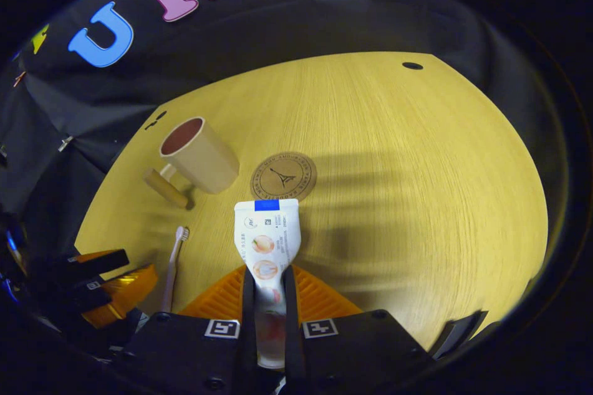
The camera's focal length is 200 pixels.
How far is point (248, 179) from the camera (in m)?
0.309
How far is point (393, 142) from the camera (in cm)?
24.5
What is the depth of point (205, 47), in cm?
47.4
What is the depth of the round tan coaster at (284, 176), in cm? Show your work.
True size ≈ 9.7 cm
Edges: (252, 175), (316, 176)
Size in the image = √((316 − 252)² + (176 − 175)²) = 64 px
Distance from the camera = focal length × true size / size in the image = 200 × 9.7 / 64 = 30.3 cm
